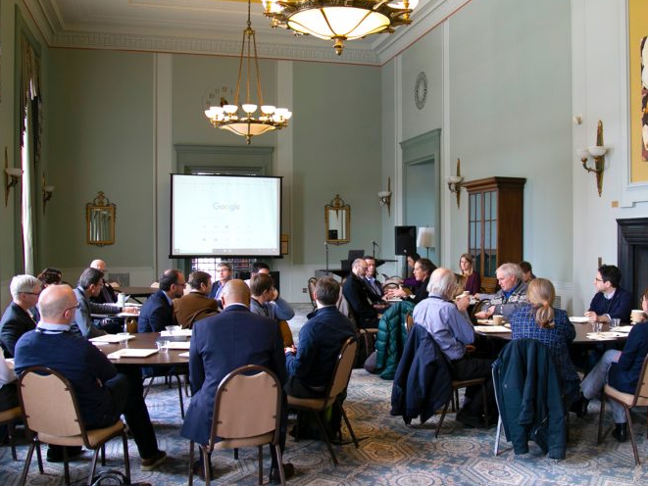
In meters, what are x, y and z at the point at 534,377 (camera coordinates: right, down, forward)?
(1.39, 0.89, 4.28)

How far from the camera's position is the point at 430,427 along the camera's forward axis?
5192mm

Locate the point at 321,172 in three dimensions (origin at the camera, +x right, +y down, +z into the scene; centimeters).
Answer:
(-6, -157, 1486)

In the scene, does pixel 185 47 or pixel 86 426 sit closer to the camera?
pixel 86 426

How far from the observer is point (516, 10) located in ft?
31.3

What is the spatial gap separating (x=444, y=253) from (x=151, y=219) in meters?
6.31

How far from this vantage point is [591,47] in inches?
314

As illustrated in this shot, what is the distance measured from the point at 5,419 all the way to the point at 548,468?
11.3 feet

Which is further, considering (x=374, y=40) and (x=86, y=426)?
(x=374, y=40)

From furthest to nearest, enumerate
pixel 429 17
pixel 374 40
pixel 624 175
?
pixel 374 40 → pixel 429 17 → pixel 624 175

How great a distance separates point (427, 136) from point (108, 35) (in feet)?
23.0

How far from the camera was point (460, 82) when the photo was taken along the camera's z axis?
11.3 m

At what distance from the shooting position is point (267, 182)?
46.8ft

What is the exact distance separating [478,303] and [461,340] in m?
2.87

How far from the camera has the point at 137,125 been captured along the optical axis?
46.3ft

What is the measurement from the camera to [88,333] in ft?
19.4

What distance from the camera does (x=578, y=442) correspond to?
4776mm

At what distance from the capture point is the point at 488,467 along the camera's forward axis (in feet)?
14.2

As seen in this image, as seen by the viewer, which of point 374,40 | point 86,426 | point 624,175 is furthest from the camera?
point 374,40

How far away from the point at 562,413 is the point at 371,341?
3.68m

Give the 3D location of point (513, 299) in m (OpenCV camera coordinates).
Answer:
(1.97, 0.59, 6.77)

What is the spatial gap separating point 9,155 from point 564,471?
8.58 metres

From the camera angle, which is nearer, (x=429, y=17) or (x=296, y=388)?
(x=296, y=388)
